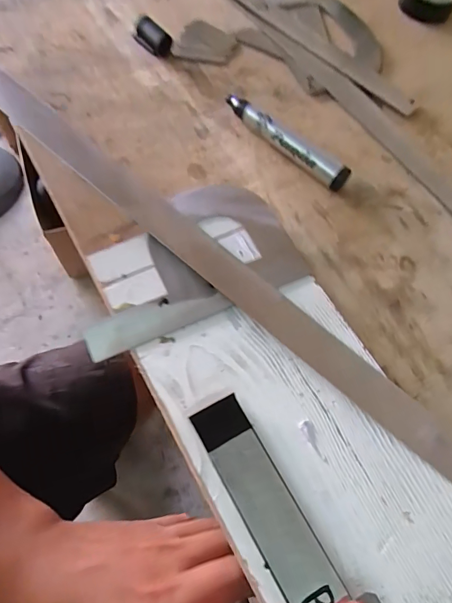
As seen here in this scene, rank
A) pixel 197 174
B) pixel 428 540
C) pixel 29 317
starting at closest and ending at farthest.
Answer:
pixel 428 540, pixel 197 174, pixel 29 317

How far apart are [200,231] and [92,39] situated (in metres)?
0.240

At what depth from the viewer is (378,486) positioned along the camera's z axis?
0.692 feet

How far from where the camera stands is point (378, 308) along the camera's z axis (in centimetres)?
28.0

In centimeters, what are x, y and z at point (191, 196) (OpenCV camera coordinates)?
(-2.4, -7.1, 28.7)

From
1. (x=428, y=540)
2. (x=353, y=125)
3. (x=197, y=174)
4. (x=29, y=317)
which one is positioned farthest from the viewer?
(x=29, y=317)

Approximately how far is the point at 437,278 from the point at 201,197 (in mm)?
175

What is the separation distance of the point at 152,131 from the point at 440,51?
0.280m

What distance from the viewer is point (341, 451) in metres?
0.218

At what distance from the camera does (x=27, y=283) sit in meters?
1.130

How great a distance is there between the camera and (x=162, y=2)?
1.322 ft

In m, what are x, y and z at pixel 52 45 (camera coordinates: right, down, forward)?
(-0.156, -0.226, 0.378)

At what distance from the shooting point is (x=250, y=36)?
0.387 m

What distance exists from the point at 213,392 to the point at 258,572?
91 mm

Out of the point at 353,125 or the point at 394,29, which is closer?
the point at 353,125

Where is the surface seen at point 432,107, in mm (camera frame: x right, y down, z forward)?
(177, -164, 368)

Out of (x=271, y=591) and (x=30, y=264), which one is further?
(x=30, y=264)

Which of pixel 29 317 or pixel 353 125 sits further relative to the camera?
pixel 29 317

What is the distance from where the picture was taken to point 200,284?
254 mm

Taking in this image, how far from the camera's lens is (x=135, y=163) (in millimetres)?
322

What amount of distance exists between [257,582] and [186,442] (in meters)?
0.075

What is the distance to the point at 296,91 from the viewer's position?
0.361 meters

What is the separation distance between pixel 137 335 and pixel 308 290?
0.109m
